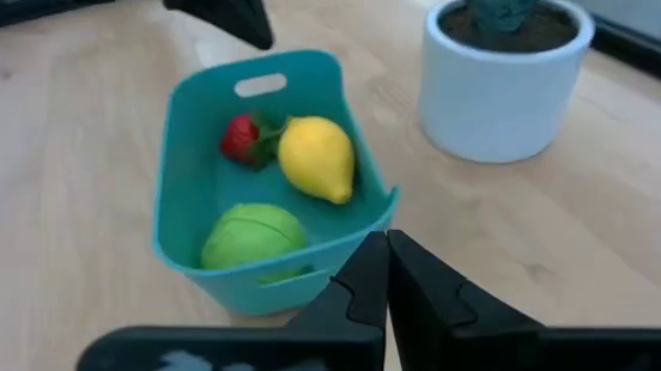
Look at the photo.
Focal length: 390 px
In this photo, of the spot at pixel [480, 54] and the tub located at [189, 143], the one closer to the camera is the spot at pixel [480, 54].
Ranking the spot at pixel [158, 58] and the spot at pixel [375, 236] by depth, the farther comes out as the spot at pixel [158, 58].
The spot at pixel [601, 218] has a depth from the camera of 20.9 cm.
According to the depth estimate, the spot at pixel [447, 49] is 21.0 cm from the camera.
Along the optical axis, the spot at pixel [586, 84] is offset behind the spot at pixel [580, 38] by 9.1 cm.
